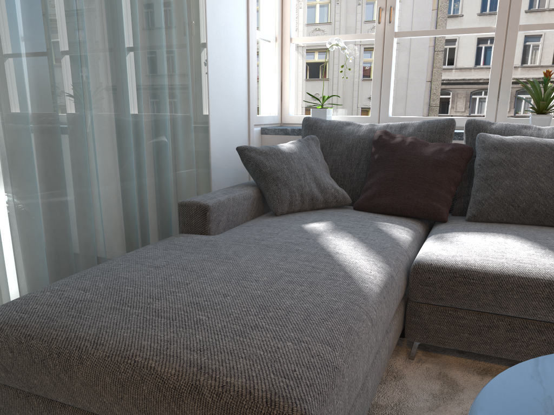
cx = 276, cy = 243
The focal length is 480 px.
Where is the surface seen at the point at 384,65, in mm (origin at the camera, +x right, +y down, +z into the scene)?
(676, -1118, 2996)

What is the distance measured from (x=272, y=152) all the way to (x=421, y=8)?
58.6 meters

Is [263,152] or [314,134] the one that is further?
[314,134]

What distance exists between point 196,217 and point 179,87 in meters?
0.71

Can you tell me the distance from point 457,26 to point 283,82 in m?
57.4

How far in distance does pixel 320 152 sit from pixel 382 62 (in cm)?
91

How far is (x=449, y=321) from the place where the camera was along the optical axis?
5.52ft

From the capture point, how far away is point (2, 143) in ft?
4.84

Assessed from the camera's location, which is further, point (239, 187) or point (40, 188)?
point (239, 187)

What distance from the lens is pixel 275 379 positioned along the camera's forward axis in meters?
0.93

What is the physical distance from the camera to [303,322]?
1142 millimetres

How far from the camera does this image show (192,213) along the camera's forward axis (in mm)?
1965

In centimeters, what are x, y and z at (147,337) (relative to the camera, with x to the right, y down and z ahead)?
(-29, 21, 108)

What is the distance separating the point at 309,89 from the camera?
200 ft

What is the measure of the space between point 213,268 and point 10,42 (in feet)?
3.05

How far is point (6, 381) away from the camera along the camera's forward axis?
1.17 meters

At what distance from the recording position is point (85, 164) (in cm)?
179

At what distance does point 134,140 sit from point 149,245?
20.0 inches

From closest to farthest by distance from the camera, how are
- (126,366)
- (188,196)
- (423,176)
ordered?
(126,366)
(423,176)
(188,196)

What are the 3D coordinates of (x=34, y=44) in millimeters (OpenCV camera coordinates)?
(-779, -641, 1535)

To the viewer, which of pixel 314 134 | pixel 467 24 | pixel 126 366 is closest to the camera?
pixel 126 366

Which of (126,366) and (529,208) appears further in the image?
(529,208)

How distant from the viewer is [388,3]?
2.90 m
